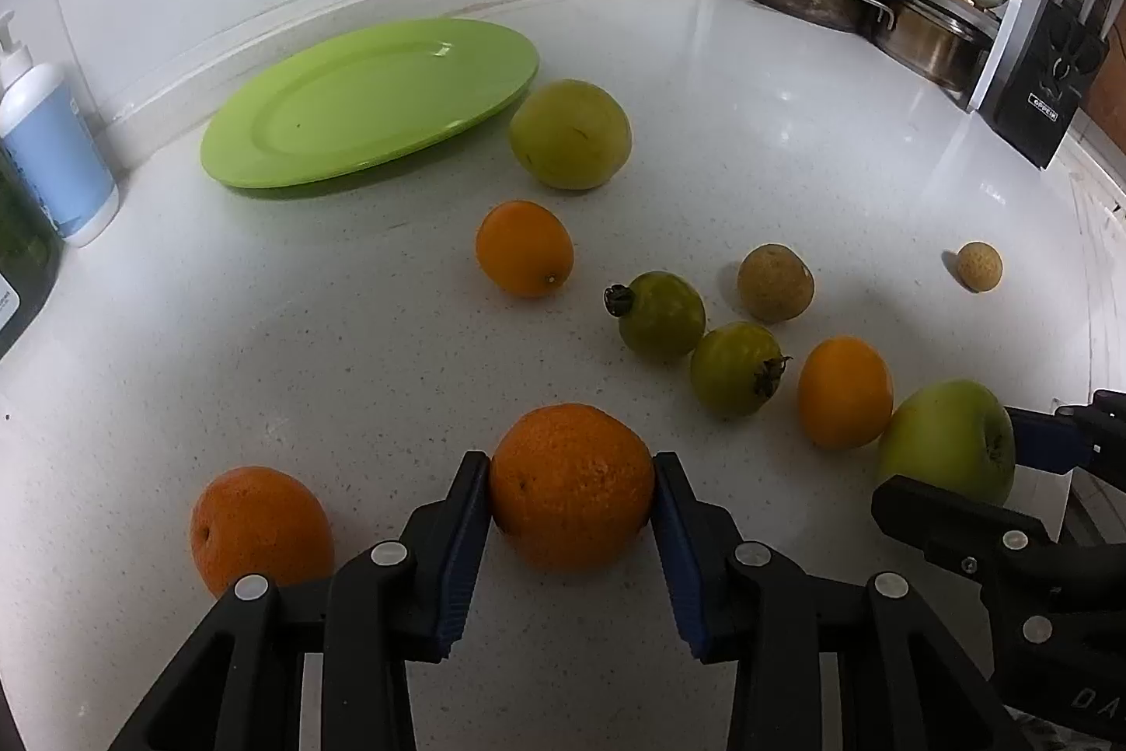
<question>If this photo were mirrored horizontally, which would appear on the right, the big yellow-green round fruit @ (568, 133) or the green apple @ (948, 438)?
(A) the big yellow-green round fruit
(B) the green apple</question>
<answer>(A)</answer>
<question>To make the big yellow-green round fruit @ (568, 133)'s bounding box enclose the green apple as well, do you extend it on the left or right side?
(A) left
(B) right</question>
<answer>(B)</answer>
